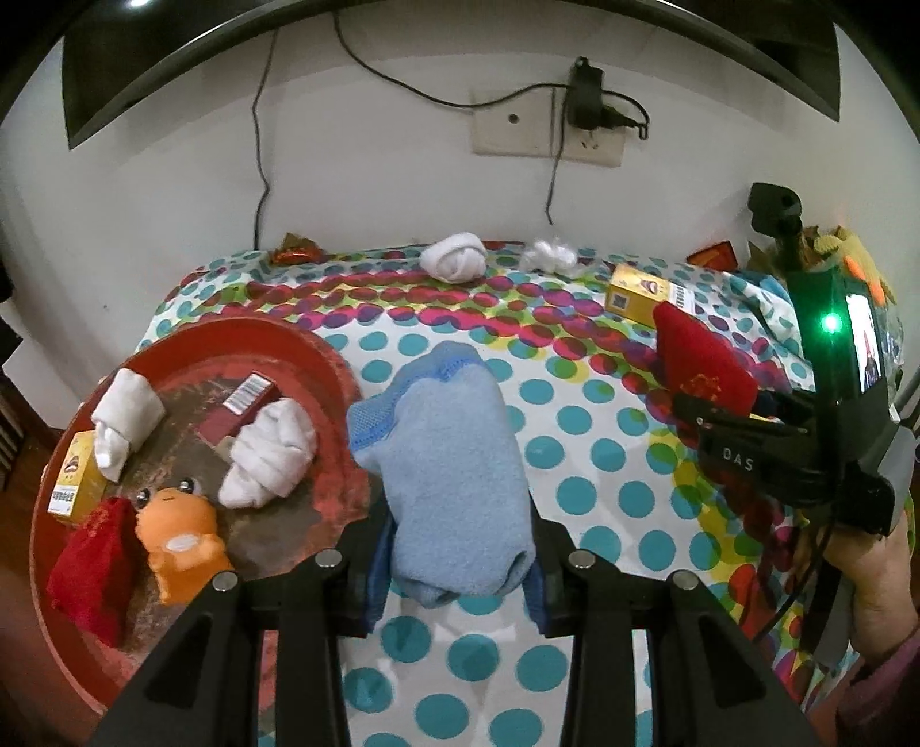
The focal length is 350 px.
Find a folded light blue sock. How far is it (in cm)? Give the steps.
Position in the image: (453, 459)
Endpoints: (385, 497), (521, 453)
Apparent size = sqrt((521 - 385)^2 + (497 - 453)^2) = 143 px
True size: about 4.1 cm
Depth = focal length * true size / apparent size = 350 * 4.1 / 143 = 10.0 cm
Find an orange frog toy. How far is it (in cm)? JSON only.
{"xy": [177, 534], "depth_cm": 13.0}
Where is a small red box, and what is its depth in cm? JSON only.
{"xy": [245, 408], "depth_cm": 19.5}
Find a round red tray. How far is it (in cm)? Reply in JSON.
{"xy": [340, 374], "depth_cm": 20.0}
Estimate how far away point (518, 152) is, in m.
0.31
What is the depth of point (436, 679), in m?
0.12
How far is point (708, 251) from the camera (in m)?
0.35
